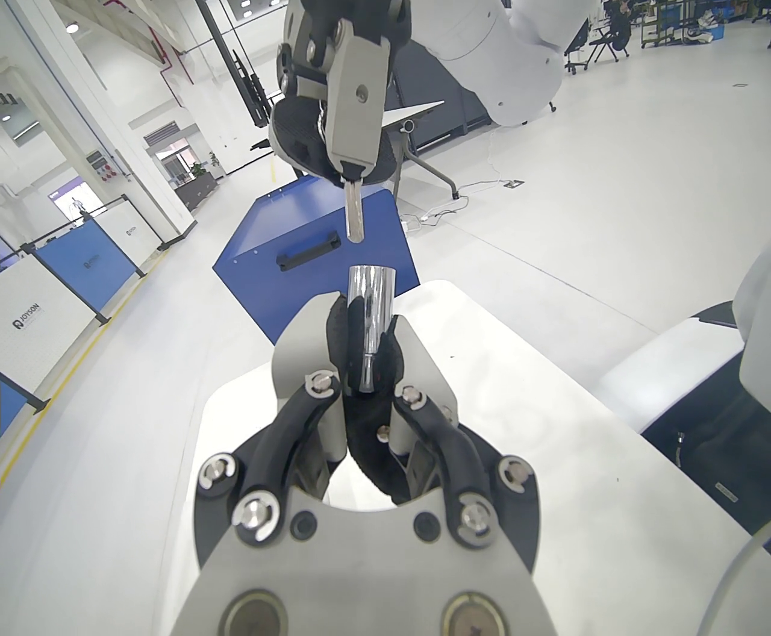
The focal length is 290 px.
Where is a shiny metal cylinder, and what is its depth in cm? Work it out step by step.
Location: (373, 283)
Opposite edges: (364, 391), (373, 266)
Span in the image = sqrt((373 - 364)^2 + (391 - 266)^2) = 125 px
True span ≈ 5.0 cm
Depth = focal length * true span / span in the image = 290 * 5.0 / 125 = 11.6 cm
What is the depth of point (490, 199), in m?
2.30
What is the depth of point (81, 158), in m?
4.29
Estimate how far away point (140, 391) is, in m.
1.98
